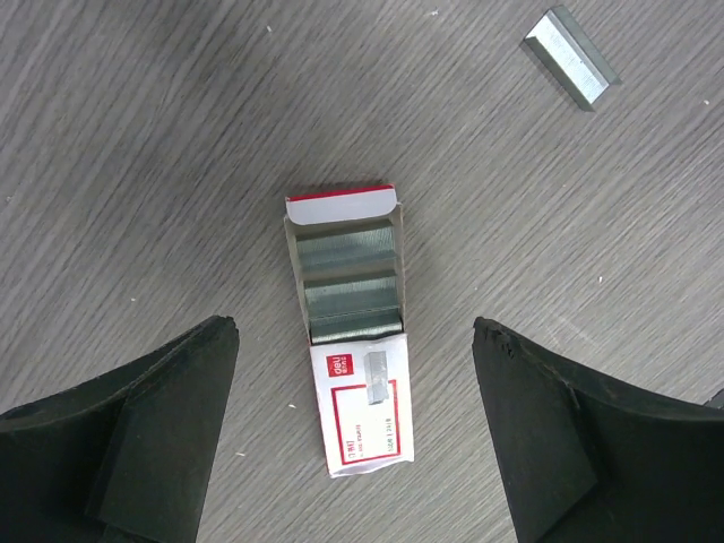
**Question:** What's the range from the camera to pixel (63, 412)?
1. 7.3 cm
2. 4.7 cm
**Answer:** 1. 7.3 cm

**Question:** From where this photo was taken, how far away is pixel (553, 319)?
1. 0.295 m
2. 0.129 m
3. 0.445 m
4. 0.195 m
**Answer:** 4. 0.195 m

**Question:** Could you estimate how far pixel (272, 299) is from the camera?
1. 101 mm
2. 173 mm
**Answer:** 2. 173 mm

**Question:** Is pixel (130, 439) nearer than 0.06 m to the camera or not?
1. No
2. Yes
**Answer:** 1. No

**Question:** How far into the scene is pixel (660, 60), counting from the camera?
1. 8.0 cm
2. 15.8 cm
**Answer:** 2. 15.8 cm

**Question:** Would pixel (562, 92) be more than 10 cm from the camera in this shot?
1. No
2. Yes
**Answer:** 2. Yes

